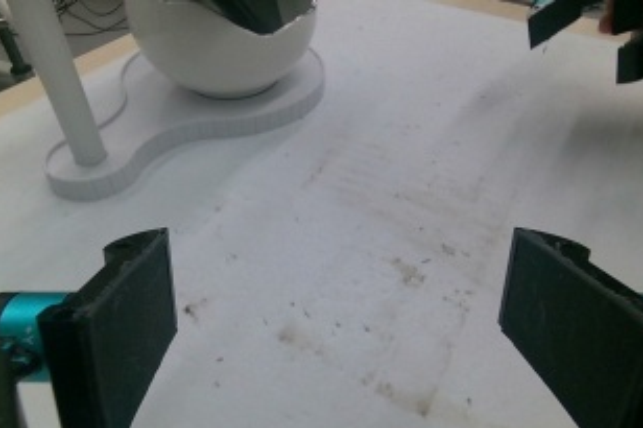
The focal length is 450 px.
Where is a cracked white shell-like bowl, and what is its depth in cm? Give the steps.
Pixel: (226, 61)
Opposite edges: (138, 45), (303, 54)
Apparent size = √((303 − 138)² + (54 − 45)²) = 165 px
Physical size ≈ 11.5 cm
Distance from the camera = focal length × physical size / apparent size = 450 × 11.5 / 165 = 31.4 cm
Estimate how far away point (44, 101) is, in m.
0.364
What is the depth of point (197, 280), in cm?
24.0
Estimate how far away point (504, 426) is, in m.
0.189
